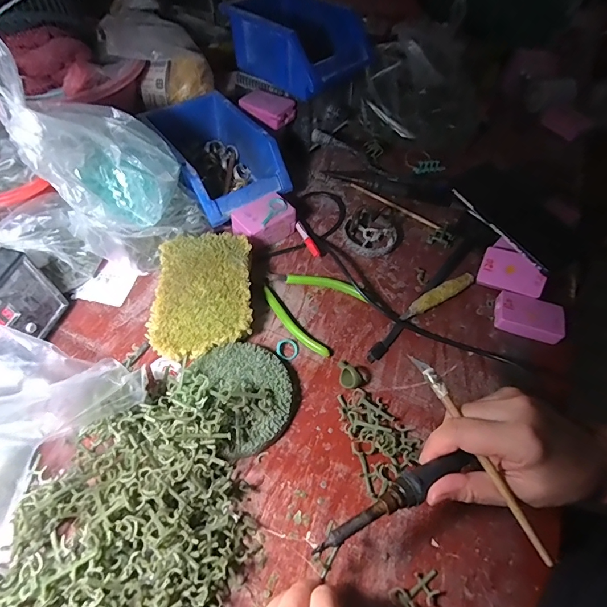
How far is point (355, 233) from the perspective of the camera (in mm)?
517

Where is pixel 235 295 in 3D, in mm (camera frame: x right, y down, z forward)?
(-68, -8, 396)

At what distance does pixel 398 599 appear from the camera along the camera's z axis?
29.4cm

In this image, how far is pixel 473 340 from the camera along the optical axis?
0.435 meters

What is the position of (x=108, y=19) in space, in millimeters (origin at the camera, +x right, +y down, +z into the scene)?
(-278, -405, 563)

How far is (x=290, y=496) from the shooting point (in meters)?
0.334

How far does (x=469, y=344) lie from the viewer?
43.0 cm

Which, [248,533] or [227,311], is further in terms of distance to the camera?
[227,311]

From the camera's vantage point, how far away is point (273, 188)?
1.656 ft

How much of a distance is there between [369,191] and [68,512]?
0.490 metres

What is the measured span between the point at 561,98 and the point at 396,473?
28.40 inches

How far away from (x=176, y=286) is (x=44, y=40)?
1.213 feet

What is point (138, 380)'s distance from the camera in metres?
0.331

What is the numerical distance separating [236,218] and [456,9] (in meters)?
0.626

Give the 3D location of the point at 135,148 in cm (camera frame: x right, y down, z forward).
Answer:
(-17.1, -15.7, 40.2)

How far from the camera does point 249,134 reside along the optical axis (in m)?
0.522

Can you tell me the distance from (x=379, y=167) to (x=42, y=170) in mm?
435

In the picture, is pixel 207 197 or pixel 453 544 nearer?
pixel 453 544

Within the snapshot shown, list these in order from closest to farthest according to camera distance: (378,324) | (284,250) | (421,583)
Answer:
1. (421,583)
2. (378,324)
3. (284,250)

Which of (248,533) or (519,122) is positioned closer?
(248,533)

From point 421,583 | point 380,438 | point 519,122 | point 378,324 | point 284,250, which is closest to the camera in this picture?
point 421,583

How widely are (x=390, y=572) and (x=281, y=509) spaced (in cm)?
9.7

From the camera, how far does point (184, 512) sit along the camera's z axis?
11.90 inches
